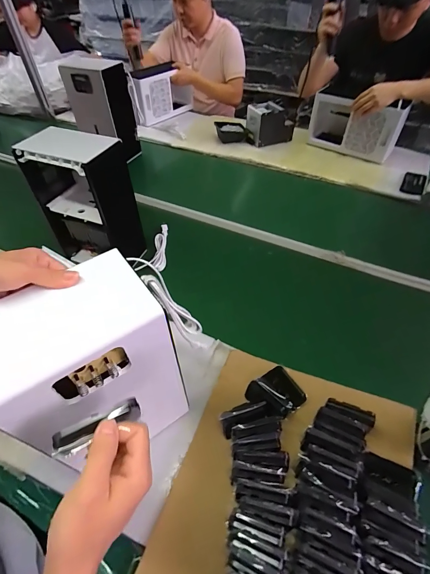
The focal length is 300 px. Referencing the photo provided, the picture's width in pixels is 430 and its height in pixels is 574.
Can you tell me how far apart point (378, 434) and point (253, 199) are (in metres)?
1.104

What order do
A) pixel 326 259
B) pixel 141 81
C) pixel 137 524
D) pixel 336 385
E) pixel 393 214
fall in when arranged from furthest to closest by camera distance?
pixel 141 81 → pixel 393 214 → pixel 326 259 → pixel 336 385 → pixel 137 524

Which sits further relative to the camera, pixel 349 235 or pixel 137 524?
pixel 349 235

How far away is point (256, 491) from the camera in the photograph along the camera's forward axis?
470 millimetres

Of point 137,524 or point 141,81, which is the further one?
point 141,81

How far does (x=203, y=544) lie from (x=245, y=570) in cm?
12.5

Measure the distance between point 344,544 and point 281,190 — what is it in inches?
47.60

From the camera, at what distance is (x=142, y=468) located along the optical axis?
27.7cm

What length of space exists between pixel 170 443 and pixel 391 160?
1.472 meters

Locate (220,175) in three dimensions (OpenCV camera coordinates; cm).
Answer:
(2.6, -52.3, 140.5)

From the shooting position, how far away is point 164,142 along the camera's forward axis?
4.712 ft

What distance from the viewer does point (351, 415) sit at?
525mm

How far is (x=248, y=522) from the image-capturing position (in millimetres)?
447

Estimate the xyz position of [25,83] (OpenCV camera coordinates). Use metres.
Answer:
(-1.062, -1.141, 1.684)

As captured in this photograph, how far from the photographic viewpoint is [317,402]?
0.604 m

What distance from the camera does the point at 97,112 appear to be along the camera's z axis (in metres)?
1.241

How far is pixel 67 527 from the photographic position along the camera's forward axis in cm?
23.7

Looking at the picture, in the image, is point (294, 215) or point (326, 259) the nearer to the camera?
point (326, 259)

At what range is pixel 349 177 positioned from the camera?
120.1 centimetres

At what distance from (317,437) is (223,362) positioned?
23.7cm

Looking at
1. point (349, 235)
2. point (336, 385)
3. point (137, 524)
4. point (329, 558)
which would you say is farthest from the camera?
point (349, 235)

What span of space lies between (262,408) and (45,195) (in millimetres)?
806

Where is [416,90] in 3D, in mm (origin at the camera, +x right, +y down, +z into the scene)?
(733, -714, 1093)
